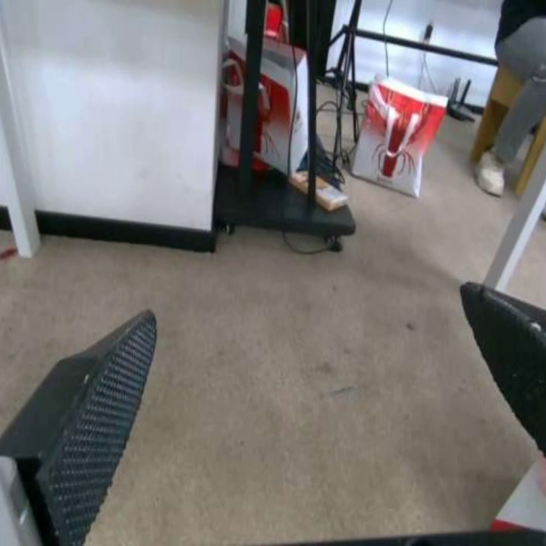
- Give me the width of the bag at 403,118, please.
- 26 cm.
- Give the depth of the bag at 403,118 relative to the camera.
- 140 cm.
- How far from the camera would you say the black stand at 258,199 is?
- 108 cm.
